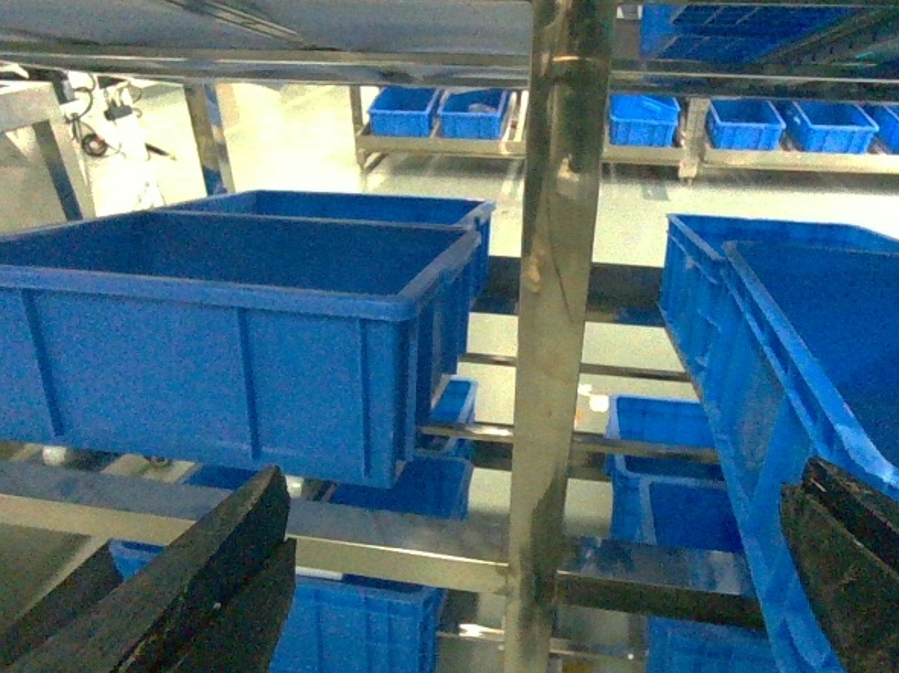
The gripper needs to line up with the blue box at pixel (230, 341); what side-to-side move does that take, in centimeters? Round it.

21cm left

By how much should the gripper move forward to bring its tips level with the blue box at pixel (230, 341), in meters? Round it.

0.35m

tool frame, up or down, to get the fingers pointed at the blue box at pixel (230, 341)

down

